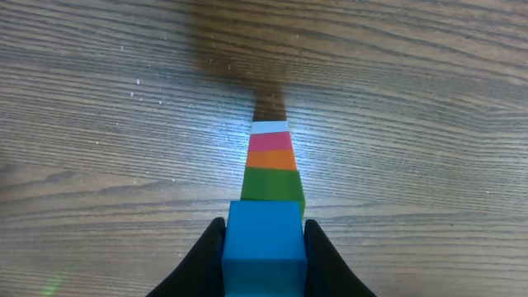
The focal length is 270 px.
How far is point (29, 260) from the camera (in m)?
0.26
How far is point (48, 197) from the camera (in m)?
0.23
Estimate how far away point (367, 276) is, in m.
0.27
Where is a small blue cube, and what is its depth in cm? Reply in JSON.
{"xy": [265, 252], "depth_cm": 7.9}
